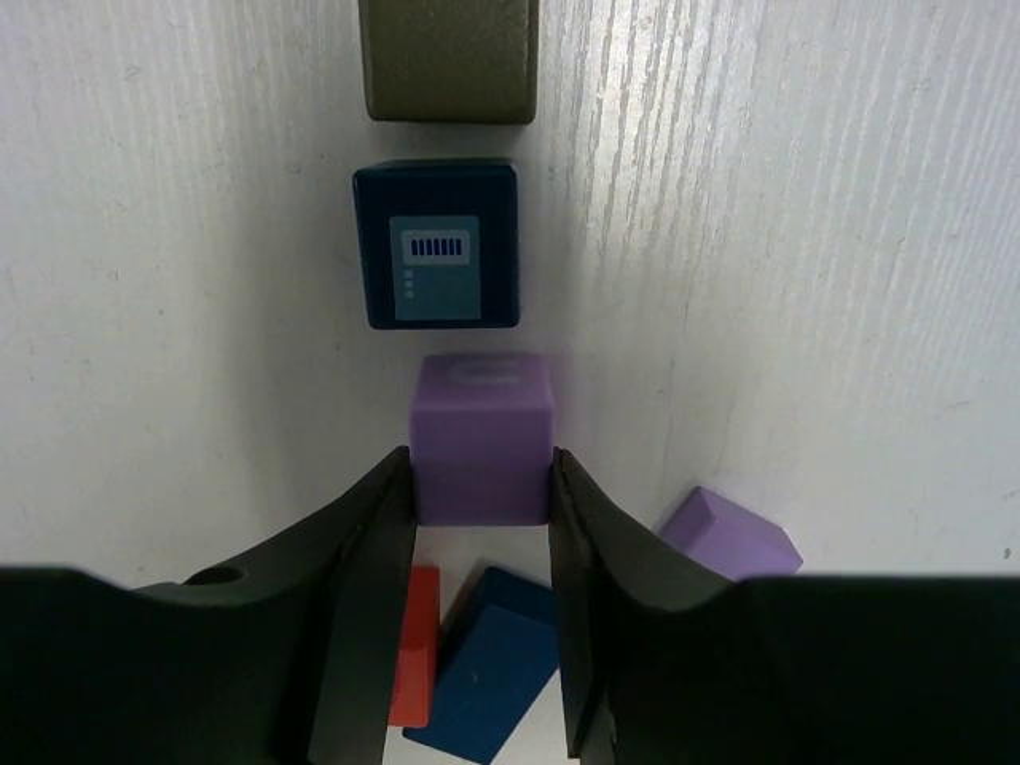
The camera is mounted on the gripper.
<question>I'd like to know the width of the purple block at (x=483, y=418). No need to be exact. Don't use digits.</question>
<answer>Three centimetres</answer>
<question>How long do you think the purple block at (x=483, y=418) is? No need to be exact. Don't use digits.</question>
<answer>Four centimetres</answer>
<question>How far is the blue block at (x=437, y=244) from where the picture was taken? No need to be exact. Don't use digits.</question>
<answer>Eleven centimetres</answer>
